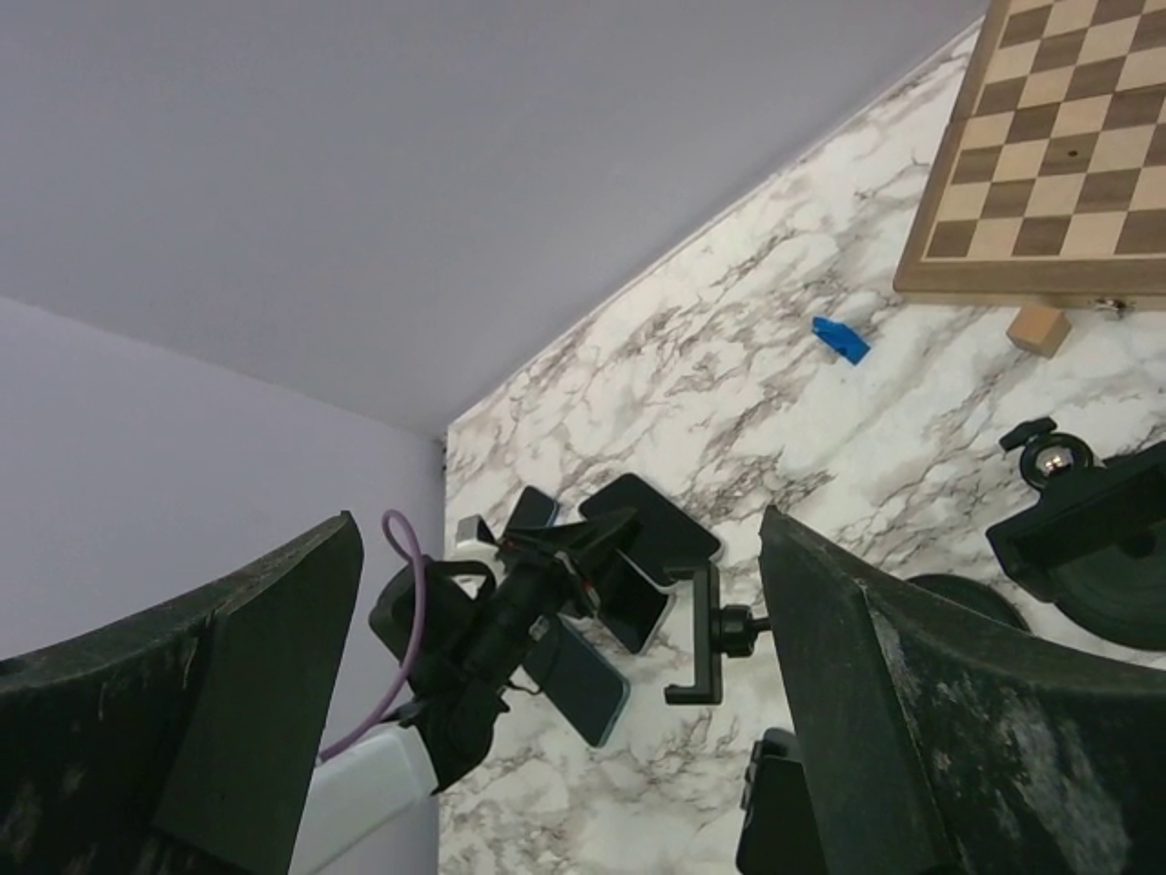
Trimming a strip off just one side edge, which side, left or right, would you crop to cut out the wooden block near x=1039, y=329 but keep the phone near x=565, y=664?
right
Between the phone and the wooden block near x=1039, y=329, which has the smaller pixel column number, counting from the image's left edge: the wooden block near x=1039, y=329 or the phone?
the phone
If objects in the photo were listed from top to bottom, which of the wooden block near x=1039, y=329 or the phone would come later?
the phone
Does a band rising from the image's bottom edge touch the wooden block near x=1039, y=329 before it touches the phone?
no
